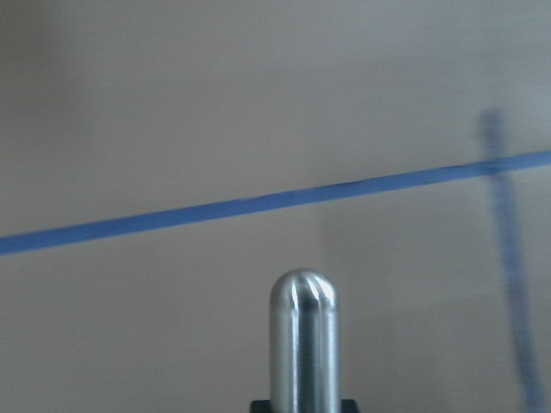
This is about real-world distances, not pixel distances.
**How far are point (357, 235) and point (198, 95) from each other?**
My estimate is 12.2 centimetres.

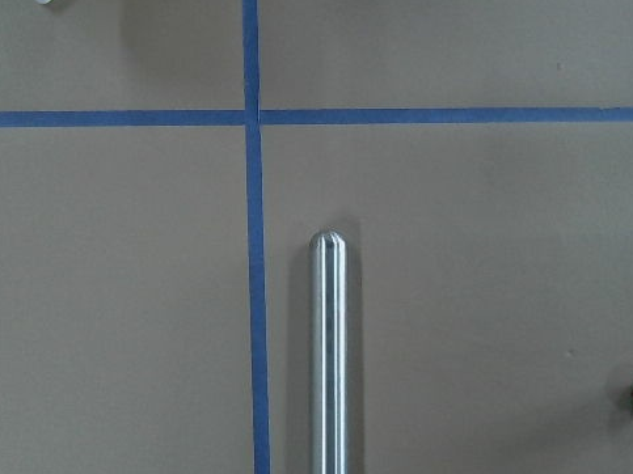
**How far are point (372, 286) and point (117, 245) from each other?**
My estimate is 16.3 centimetres.

